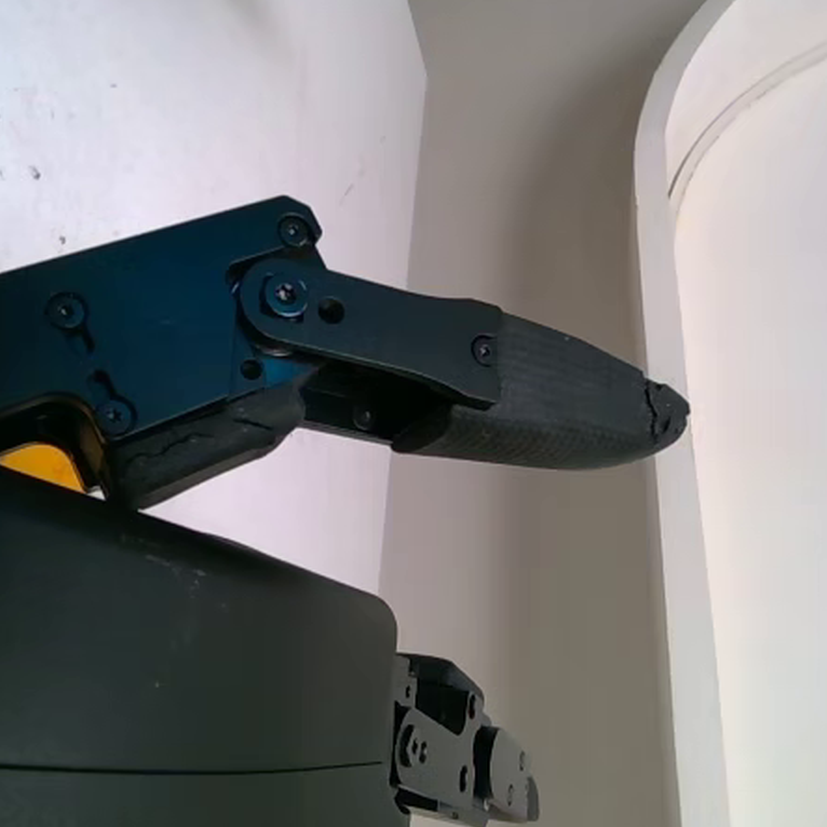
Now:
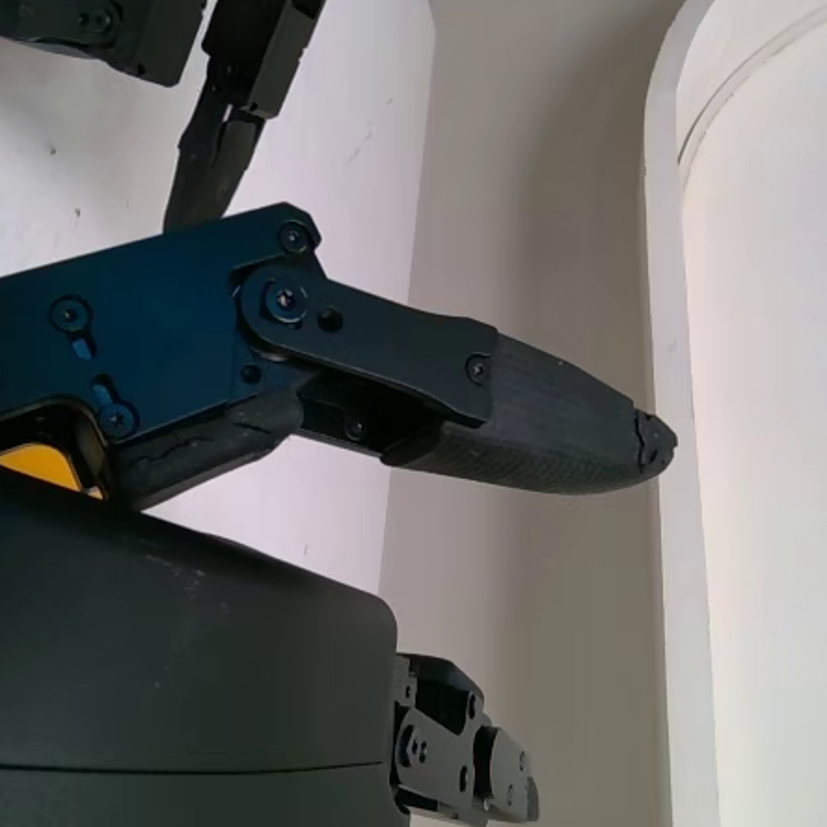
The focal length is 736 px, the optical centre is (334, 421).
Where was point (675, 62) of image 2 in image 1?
[663, 103]
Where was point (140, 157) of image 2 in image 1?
[129, 185]
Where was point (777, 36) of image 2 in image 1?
[760, 80]
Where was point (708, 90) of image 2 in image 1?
[695, 132]
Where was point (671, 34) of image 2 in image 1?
[658, 77]
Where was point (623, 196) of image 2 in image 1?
[615, 234]
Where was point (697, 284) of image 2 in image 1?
[692, 321]
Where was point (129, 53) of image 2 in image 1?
moved
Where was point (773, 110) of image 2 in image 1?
[760, 151]
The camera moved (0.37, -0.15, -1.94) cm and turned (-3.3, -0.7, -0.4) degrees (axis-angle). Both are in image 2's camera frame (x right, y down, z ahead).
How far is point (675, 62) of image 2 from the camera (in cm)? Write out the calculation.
In image 1: (663, 103)
Lens distortion: small
With the camera's turn undone = (663, 103) rotated by (3.3, 0.7, 0.4) degrees = (685, 52)
Shift in x = 685 - 675 = 10 px
Pixels from centre = 685 - 334 = 351 px
Depth = (focal length * move right - pixels from centre * move ahead) / shift = (736 * 0.37 - 351 * (-1.94)) / 10 = (272.32 - (-680.94)) / 10 = 953.26 / 10 = 95.3 cm
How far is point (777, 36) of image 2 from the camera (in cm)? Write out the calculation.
In image 1: (760, 80)
Lens distortion: small
With the camera's turn undone = (760, 80) rotated by (3.3, 0.7, 0.4) degrees = (787, 27)
Shift in x = 787 - 777 = 10 px
Pixels from centre = 787 - 334 = 453 px
Depth = (focal length * move right - pixels from centre * move ahead) / shift = (736 * 0.37 - 453 * (-1.94)) / 10 = (272.32 - (-878.82)) / 10 = 1151.14 / 10 = 115.1 cm
